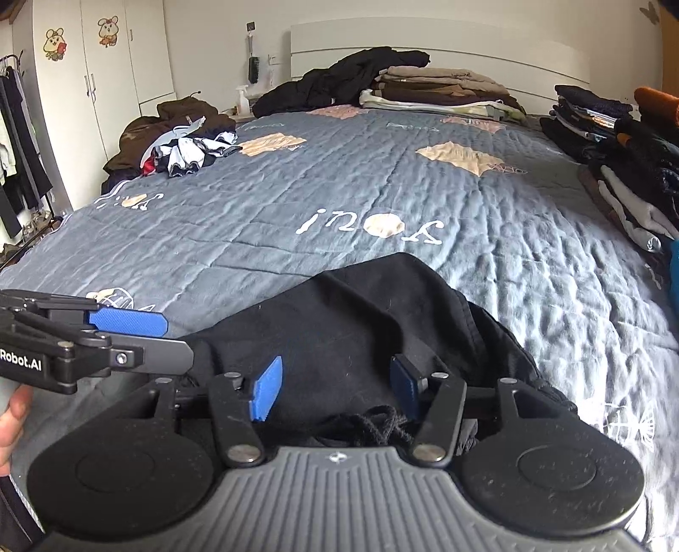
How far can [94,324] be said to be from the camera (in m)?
0.16

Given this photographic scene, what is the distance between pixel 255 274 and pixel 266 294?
0.132 ft

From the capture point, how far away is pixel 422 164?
1.993ft

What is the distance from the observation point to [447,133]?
2.744 feet

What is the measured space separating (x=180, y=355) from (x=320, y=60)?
5.992ft

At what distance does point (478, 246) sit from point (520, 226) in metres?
0.10

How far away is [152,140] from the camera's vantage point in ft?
3.39

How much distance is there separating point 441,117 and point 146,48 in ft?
6.94

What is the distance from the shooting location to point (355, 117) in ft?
3.39

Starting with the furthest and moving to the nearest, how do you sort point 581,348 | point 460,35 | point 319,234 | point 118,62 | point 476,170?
point 118,62, point 460,35, point 476,170, point 319,234, point 581,348

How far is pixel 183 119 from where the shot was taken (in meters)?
1.08

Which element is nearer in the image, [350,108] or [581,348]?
[581,348]

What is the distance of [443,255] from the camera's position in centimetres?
36.5

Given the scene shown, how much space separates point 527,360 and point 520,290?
0.480ft

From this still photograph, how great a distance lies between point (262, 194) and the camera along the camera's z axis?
1.714 ft

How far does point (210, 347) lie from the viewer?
21.7 centimetres

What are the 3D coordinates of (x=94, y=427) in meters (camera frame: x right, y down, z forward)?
(-0.057, 0.034, 0.053)

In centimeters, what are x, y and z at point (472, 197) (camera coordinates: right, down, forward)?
(23.1, -14.9, 48.4)

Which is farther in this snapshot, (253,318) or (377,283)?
(377,283)

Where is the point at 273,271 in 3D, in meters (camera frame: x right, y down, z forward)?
(-0.072, -0.017, 0.359)

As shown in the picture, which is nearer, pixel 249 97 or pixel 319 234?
pixel 319 234

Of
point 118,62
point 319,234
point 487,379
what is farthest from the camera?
point 118,62

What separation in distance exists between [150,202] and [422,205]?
1.705 feet
